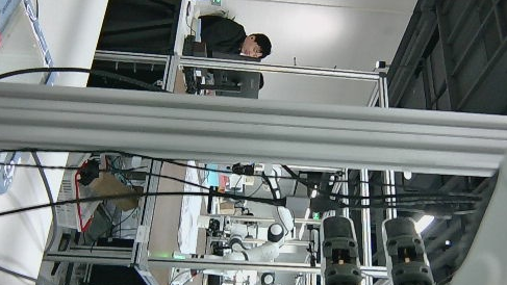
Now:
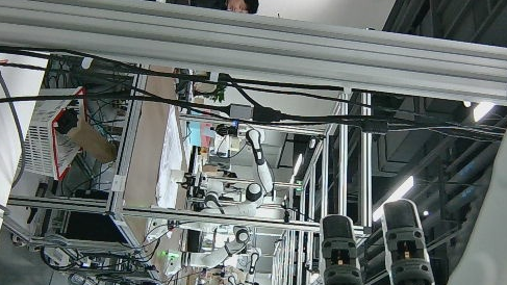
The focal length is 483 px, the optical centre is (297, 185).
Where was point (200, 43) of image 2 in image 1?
[249, 137]
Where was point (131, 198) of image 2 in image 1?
[155, 247]
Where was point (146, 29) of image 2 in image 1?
[194, 127]
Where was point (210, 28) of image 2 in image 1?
[259, 121]
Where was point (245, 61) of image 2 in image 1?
[295, 153]
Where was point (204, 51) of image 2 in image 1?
[254, 145]
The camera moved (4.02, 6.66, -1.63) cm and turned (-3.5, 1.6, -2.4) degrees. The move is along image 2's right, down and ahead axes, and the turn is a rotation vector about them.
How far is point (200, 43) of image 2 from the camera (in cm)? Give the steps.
Match in image 1: (249, 137)
Lens distortion: small
Corrected for the turn = (249, 137) rotated by (3.5, -1.6, 2.4) degrees = (238, 105)
Parallax in y = 105 - 43 = 62 px
Pixels from centre = 105 - 185 = -80 px
Depth = (focal length * move down - pixels from centre * move ahead) / parallax = (483 * 6.66 - (-80) * (-1.63)) / 62 = (3216.78 - 130.4) / 62 = 3086.38 / 62 = 49.8 cm
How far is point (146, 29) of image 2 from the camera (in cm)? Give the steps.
Match in image 1: (194, 127)
Lens distortion: small
Corrected for the turn = (194, 127) rotated by (3.5, -1.6, 2.4) degrees = (182, 92)
Parallax in y = 92 - 29 = 63 px
Pixels from centre = 92 - 185 = -93 px
Depth = (focal length * move down - pixels from centre * move ahead) / parallax = (483 * 6.66 - (-93) * (-1.63)) / 63 = (3216.78 - 151.59) / 63 = 3065.19 / 63 = 48.7 cm
